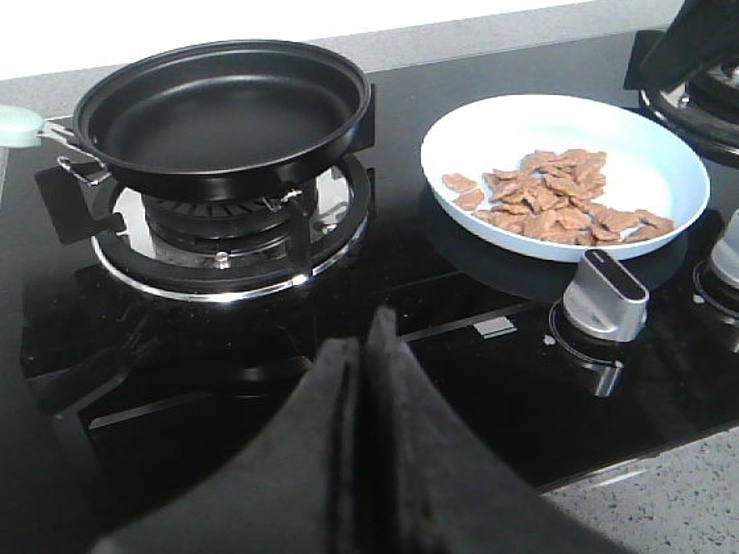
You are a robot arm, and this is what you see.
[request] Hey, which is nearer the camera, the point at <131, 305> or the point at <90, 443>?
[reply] the point at <90, 443>
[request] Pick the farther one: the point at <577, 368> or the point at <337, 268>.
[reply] the point at <337, 268>
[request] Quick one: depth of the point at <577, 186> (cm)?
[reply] 42.1 centimeters
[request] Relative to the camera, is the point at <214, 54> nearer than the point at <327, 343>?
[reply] nope
